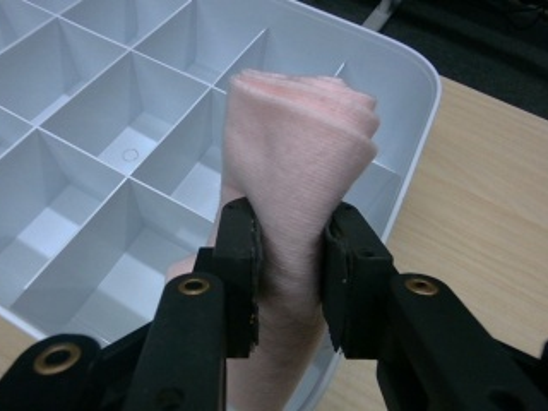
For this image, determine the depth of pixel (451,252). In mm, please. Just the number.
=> 257
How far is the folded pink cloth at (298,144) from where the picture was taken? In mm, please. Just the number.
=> 84
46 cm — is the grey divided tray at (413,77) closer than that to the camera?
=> Yes
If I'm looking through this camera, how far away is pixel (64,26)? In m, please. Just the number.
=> 0.246
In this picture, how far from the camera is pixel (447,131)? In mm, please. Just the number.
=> 317
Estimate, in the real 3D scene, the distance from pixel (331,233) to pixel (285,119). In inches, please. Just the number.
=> 1.1
